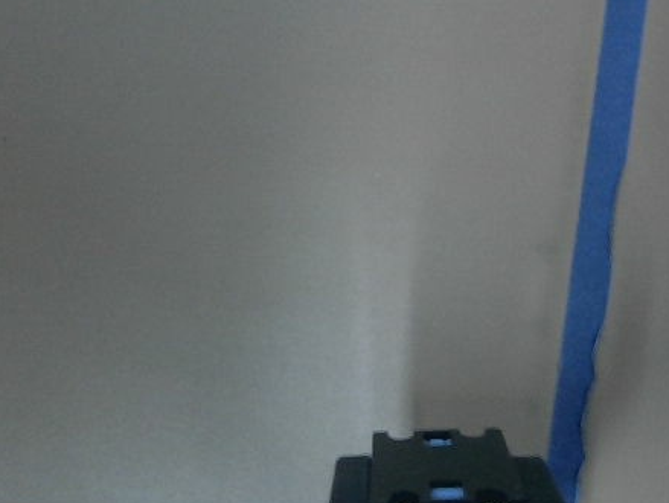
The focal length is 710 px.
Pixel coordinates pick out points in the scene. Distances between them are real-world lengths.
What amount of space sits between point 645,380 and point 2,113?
185 millimetres

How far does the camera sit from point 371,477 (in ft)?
0.464

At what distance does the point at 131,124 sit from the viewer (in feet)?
0.634

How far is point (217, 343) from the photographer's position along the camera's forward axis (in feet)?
0.631

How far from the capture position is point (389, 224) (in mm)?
183

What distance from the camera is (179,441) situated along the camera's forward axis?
0.195m

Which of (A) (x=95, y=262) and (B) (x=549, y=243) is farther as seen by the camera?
(A) (x=95, y=262)

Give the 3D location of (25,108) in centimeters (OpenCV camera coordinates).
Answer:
(-8.4, -3.9, 19.8)

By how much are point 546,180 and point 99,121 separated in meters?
0.119

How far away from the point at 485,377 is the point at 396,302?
0.098ft

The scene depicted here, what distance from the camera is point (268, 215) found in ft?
0.618

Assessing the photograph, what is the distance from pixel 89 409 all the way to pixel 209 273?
0.167ft

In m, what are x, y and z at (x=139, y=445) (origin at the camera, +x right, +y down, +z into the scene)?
(-0.053, 0.053, 0.197)

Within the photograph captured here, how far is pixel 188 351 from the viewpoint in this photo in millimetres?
194

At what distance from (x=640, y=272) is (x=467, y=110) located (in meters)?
0.060

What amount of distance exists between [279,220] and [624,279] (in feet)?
0.294

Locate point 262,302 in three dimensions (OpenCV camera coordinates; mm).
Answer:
(-19, 14, 190)

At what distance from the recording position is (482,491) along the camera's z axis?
13.2 centimetres

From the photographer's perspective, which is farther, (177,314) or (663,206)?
(177,314)

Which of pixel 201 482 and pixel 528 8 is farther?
pixel 201 482

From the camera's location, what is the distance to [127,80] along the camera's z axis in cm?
19.3
